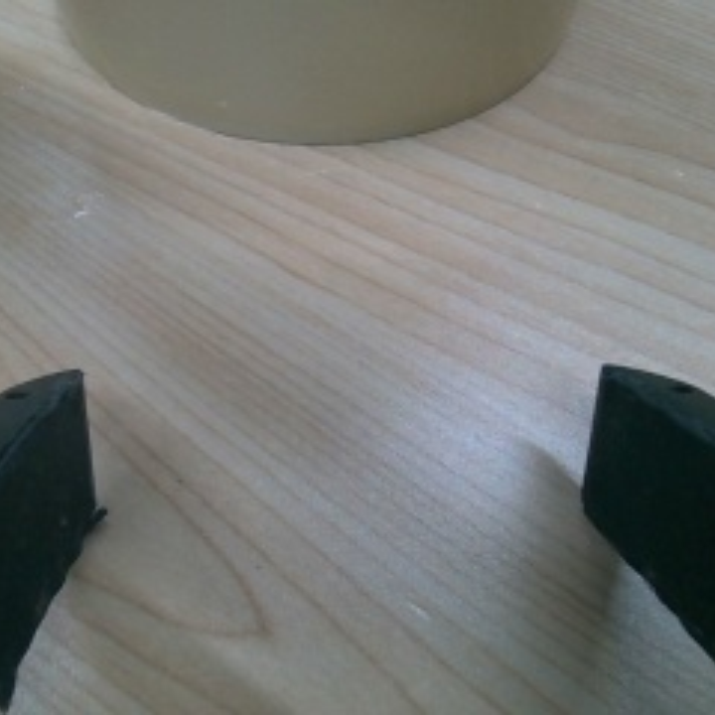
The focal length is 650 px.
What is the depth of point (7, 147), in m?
0.14
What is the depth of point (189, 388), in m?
0.11
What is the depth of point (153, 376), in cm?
11.2
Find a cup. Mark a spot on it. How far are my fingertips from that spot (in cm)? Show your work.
Where the fingertips would meet: at (336, 394), depth: about 11.2 cm
Cup: at (275, 70), depth: about 12.5 cm
Ahead = object depth - fingertip depth = 12.5 - 11.2 = 1.3 cm
Right of the fingertips: about -1.1 cm
Down from the fingertips: about -6.2 cm
Distance = sqrt(ahead^2 + right^2 + down^2) = sqrt(1.3^2 + (-1.1)^2 + (-6.2)^2) = 6.4 cm
